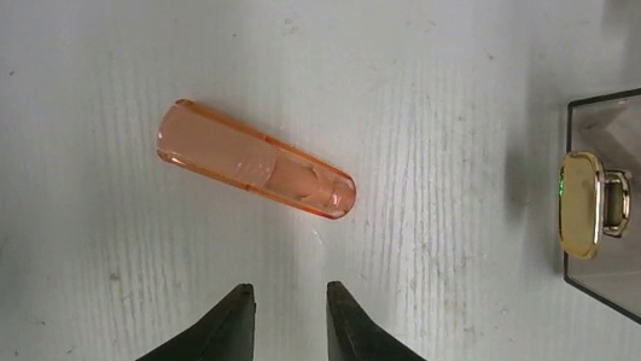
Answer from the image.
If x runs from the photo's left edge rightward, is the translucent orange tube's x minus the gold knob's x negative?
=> yes
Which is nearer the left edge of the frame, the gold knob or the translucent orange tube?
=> the translucent orange tube
